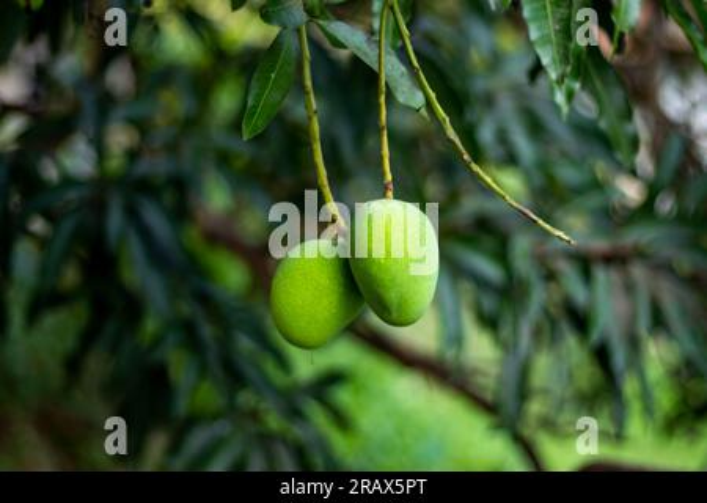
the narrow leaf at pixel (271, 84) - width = 0.03 m
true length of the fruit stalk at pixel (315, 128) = 0.15 m
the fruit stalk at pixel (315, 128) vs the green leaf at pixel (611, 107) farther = the green leaf
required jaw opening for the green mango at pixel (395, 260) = 0.07 m
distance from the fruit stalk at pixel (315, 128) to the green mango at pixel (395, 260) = 0.13 m
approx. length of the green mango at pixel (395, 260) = 0.10 m
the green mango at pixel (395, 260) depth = 1.23 m
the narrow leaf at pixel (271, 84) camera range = 1.30 m
